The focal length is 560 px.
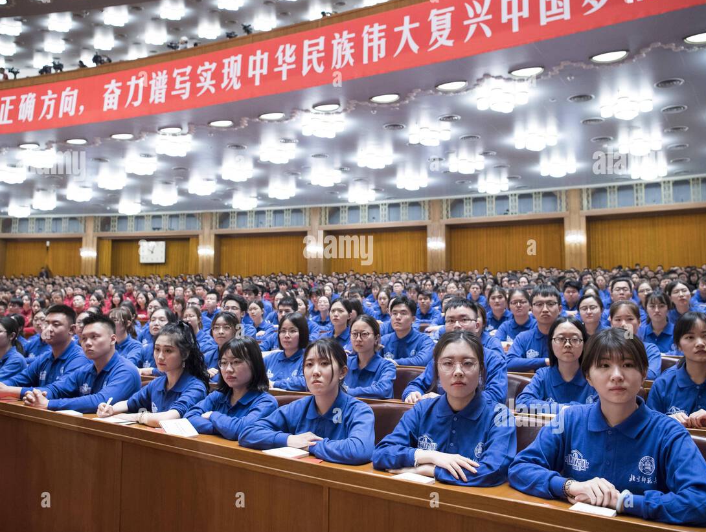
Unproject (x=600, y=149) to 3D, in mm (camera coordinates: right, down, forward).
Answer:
(4995, -2360, 11439)

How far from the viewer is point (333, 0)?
1447 cm

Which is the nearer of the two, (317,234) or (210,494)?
(210,494)

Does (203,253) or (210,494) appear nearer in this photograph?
(210,494)

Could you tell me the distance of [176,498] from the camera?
2400 millimetres

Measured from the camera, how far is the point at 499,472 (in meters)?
2.13

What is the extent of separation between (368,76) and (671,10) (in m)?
3.39

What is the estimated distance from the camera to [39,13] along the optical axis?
48.4 ft

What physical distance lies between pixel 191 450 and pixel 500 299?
510cm

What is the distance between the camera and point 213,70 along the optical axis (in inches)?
337

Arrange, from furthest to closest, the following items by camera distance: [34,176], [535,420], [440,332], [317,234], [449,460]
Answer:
[317,234], [34,176], [440,332], [535,420], [449,460]

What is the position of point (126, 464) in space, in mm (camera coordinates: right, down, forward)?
(-1070, 939, 2578)

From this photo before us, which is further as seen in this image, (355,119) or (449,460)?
(355,119)

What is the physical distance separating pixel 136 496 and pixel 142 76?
8.20 meters

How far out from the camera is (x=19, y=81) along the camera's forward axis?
10106 millimetres

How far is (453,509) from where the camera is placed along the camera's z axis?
1.80 m

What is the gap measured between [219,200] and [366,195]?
502cm

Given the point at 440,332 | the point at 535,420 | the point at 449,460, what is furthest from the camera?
the point at 440,332

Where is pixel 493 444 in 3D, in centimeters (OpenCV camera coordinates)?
(58, 74, 229)

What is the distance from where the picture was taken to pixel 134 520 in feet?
8.20

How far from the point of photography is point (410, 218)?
59.9 feet

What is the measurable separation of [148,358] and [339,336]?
2.04 m

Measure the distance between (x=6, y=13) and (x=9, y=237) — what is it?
1175cm
